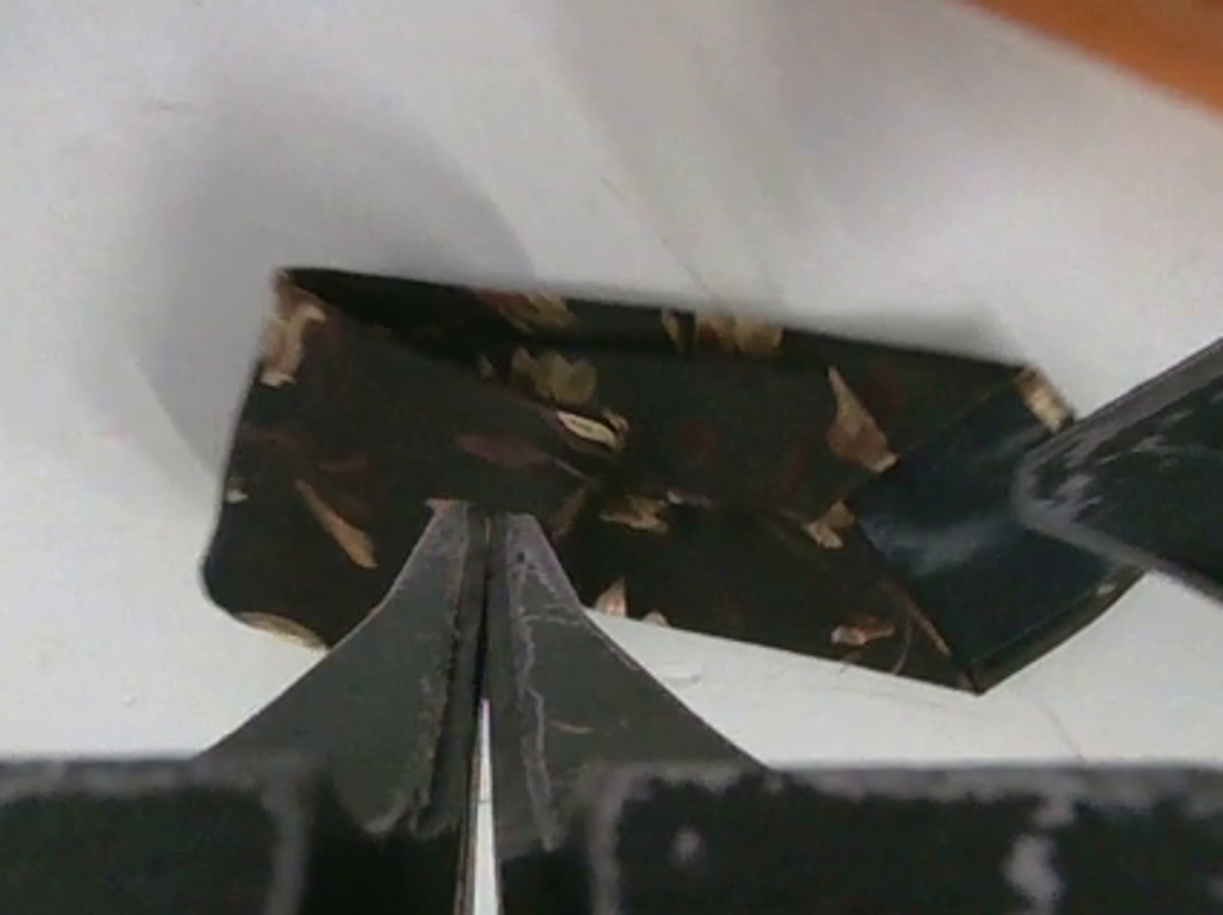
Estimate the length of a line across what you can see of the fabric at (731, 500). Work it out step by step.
Real size ≈ 17.9 cm
Opposite edges: (235, 447), (1030, 533)
Apparent size = sqrt((1030 - 235)^2 + (533 - 447)^2) = 800 px
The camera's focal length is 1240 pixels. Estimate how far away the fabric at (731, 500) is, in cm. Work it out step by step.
Depth = focal length * real size / apparent size = 1240 * 17.9 / 800 = 27.7 cm
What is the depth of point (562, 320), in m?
0.290
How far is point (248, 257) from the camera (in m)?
0.299
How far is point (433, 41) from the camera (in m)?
0.297
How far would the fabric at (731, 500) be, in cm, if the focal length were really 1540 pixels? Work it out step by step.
Depth = focal length * real size / apparent size = 1540 * 17.9 / 800 = 34.5 cm
